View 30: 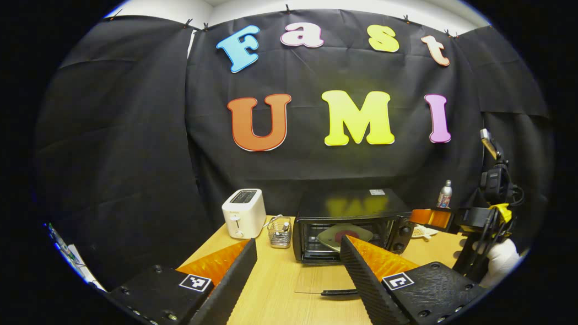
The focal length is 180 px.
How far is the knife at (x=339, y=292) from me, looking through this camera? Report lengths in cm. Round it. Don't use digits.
twenty-nine centimetres
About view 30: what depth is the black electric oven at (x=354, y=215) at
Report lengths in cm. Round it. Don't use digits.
thirty-nine centimetres
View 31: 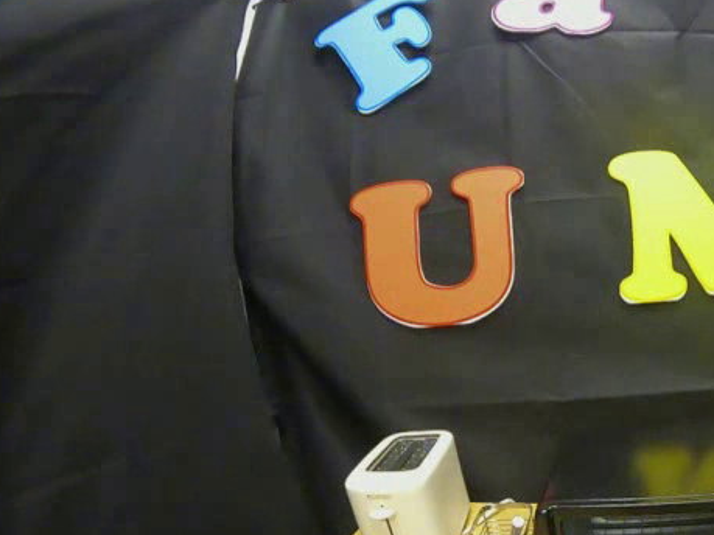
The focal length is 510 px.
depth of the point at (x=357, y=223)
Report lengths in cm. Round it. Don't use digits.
ninety-two centimetres
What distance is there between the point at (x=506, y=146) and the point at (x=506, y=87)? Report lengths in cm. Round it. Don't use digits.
thirteen centimetres
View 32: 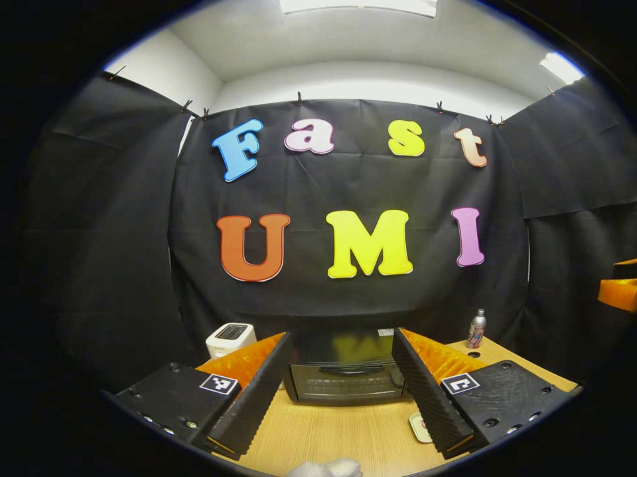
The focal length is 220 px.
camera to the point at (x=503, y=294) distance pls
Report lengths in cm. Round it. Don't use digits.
sixty-five centimetres
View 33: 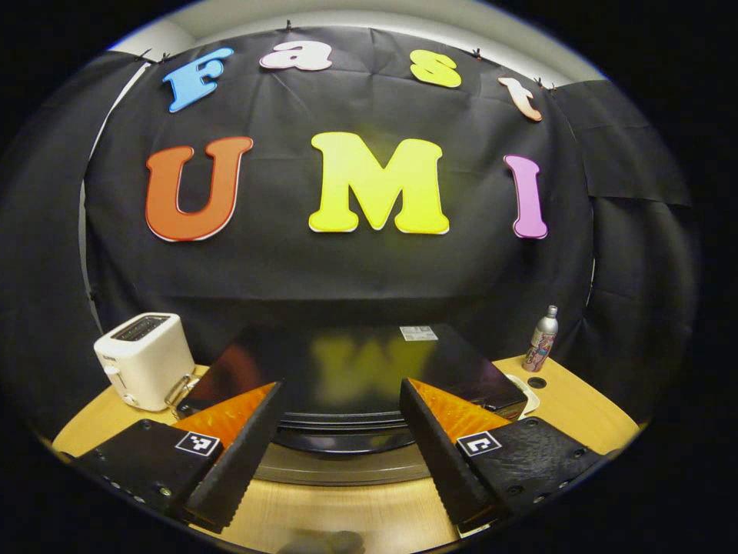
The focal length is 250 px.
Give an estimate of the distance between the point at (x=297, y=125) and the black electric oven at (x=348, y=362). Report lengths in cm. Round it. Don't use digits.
fifty-eight centimetres
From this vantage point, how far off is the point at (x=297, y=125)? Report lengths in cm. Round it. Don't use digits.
forty-seven centimetres
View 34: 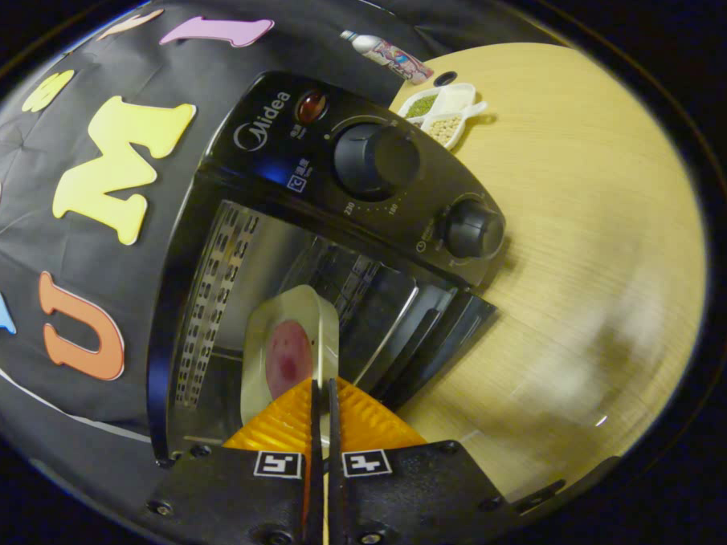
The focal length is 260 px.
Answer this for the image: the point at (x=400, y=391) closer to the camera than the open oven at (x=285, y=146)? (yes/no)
no
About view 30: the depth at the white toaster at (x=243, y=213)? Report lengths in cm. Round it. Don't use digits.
fifty-four centimetres
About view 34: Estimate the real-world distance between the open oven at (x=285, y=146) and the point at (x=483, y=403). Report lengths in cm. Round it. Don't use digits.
twenty-one centimetres
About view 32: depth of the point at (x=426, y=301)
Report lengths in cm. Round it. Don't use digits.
seventy-one centimetres
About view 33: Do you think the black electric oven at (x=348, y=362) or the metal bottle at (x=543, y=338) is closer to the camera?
the black electric oven
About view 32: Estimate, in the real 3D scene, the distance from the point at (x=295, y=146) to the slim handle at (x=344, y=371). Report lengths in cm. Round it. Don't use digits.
ninety-three centimetres
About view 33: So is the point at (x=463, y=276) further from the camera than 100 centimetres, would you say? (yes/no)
no
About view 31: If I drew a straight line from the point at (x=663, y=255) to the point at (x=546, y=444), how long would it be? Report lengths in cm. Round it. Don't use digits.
forty centimetres
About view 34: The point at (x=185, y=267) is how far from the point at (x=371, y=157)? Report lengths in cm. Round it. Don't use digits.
eight centimetres
